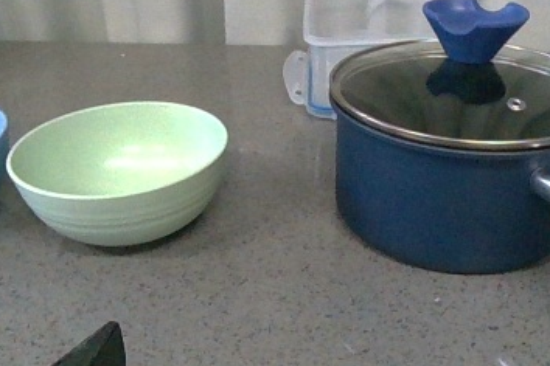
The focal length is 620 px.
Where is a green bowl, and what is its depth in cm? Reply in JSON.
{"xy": [118, 171], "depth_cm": 43.6}
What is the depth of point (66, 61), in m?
0.696
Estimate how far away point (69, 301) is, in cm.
33.9
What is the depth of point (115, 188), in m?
0.431
